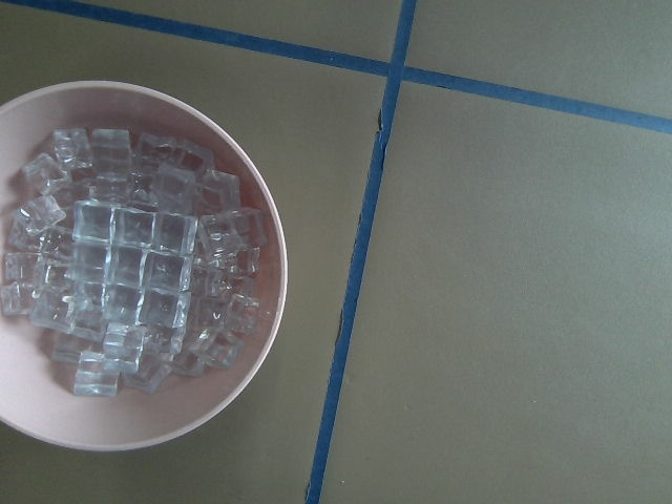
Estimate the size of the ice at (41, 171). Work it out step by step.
Real span ≈ 2.1 cm
Edges: (32, 161), (56, 187)
Span in pixels = √((56 - 32)² + (187 - 161)²) = 35 px
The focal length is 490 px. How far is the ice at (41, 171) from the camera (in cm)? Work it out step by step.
Distance = focal length · real span / span in pixels = 490 · 2.1 / 35 = 29.4 cm
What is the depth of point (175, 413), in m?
0.292
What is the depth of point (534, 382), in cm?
36.9
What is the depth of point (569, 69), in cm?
35.4
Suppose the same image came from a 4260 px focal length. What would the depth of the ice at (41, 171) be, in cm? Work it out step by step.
Distance = focal length · real span / span in pixels = 4260 · 2.1 / 35 = 255.6 cm
